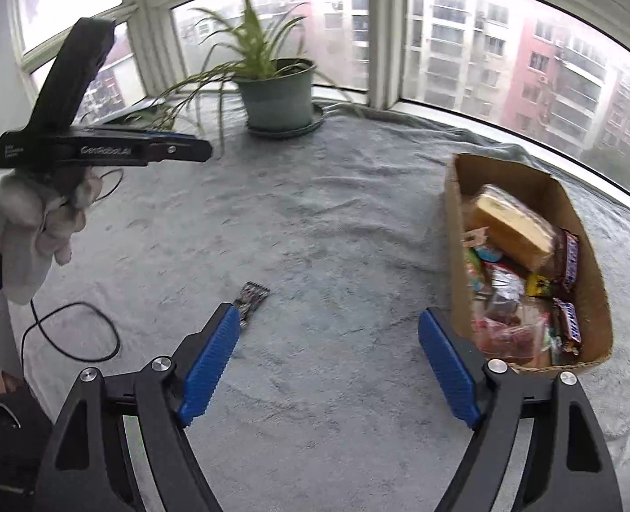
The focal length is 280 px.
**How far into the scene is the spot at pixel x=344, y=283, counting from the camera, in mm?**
271 millimeters

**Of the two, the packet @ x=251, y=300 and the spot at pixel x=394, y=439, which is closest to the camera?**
The spot at pixel x=394, y=439

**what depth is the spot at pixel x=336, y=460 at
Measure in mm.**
174 millimeters

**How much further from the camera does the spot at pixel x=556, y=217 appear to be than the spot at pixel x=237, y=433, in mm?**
63 millimeters

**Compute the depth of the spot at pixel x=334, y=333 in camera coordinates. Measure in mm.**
241 millimeters

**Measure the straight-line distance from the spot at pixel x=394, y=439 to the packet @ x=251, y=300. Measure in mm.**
179 millimeters

